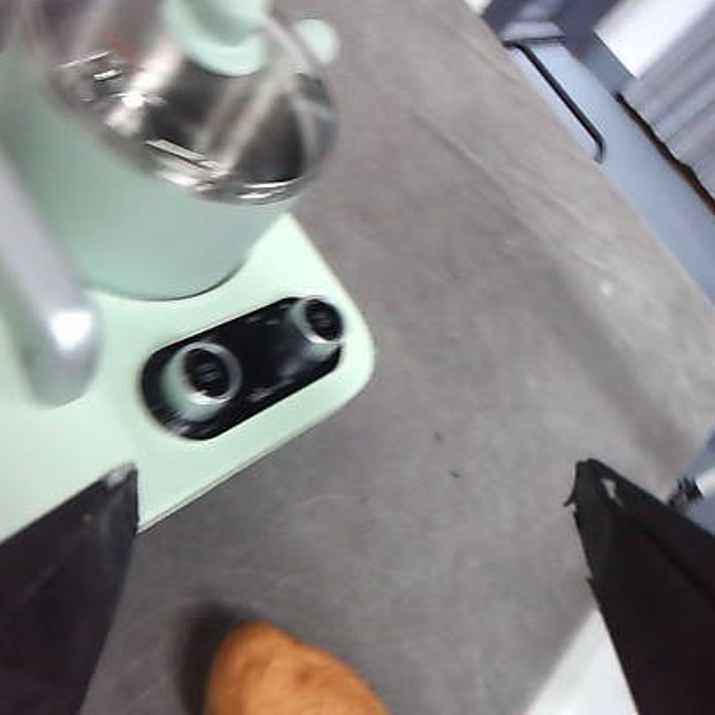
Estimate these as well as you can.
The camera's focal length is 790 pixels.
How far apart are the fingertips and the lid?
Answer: Around 28.7 centimeters, I'd say.
